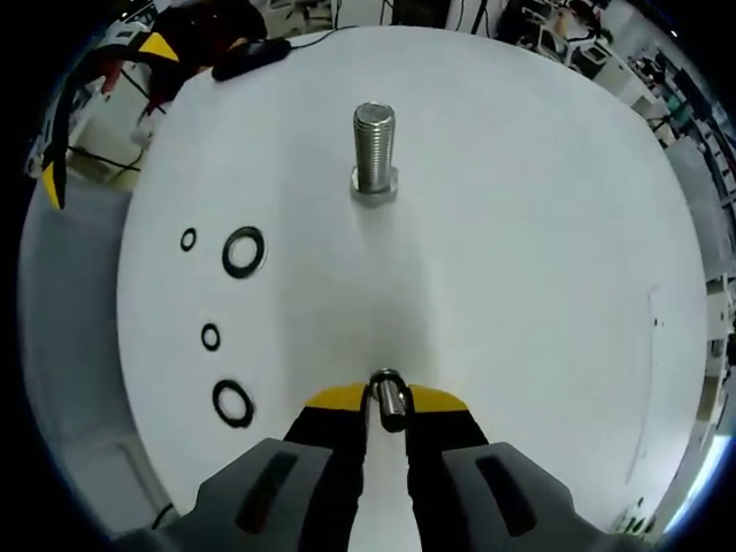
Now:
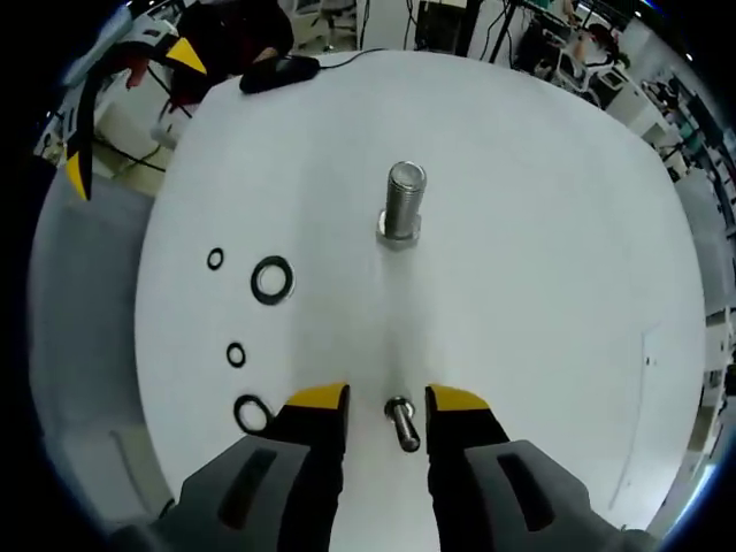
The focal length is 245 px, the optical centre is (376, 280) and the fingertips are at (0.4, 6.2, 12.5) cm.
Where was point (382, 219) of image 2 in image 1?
[355, 174]
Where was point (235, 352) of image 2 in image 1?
[209, 334]
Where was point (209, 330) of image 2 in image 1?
[186, 315]
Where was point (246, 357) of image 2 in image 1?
[221, 338]
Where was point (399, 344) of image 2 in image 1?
[385, 308]
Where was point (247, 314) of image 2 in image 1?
[221, 292]
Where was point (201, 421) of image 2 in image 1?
[183, 413]
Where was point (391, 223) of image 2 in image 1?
[365, 179]
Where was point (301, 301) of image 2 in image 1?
[277, 271]
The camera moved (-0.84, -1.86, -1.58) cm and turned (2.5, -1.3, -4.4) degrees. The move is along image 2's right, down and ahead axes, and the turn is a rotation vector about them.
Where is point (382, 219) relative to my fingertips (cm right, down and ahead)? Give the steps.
Same point in image 1: (355, 174)
Lens distortion: too large to triangulate
Depth ≈ 16.3 cm
Right of the camera = (x − centre x) × depth / focal length = (382 − 376) × 16.3 / 245 = 0.4 cm
Down from the camera = (y − centre y) × depth / focal length = (219 − 280) × 16.3 / 245 = -4.1 cm
From the fingertips = (right, down, depth) − fingertips = (0.4, -4.1, 16.3) − (0.4, 6.2, 12.5) = (0.0, -10.3, 3.8) cm
Between the fingers? no
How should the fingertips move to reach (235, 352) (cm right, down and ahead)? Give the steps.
Same point in image 1: (209, 334)
Lens distortion: too large to triangulate
Depth ≈ 15.1 cm
Right of the camera ≈ -10.3 cm
Down from the camera ≈ 5.2 cm
From the fingertips = (right, down, depth) − fingertips = (-10.3, 5.2, 15.1) − (0.4, 6.2, 12.5) = (-10.7, -1.0, 2.6) cm
Between the fingers? no
